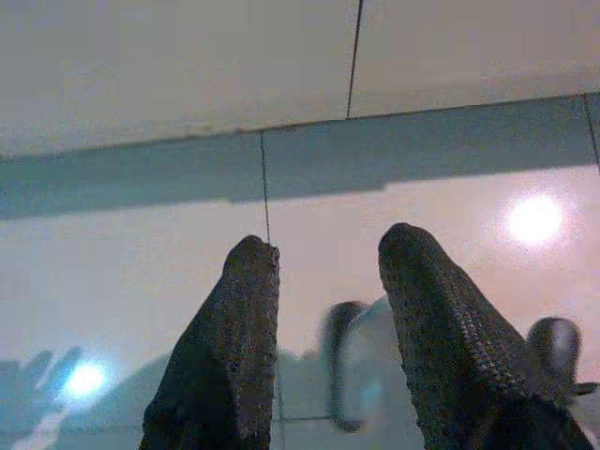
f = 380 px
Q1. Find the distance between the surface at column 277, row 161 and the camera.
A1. approximately 65 centimetres

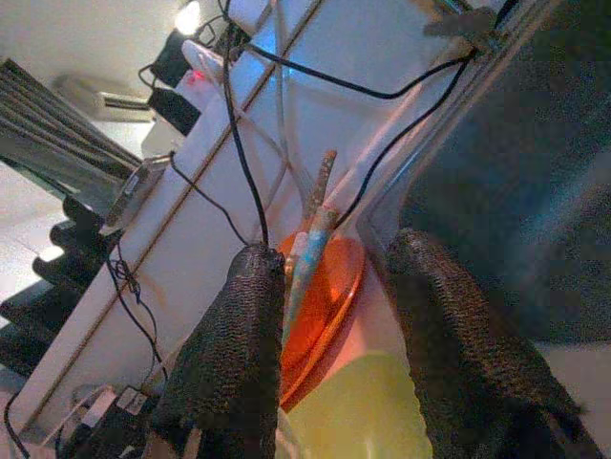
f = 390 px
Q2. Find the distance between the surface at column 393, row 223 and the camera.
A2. approximately 39 centimetres

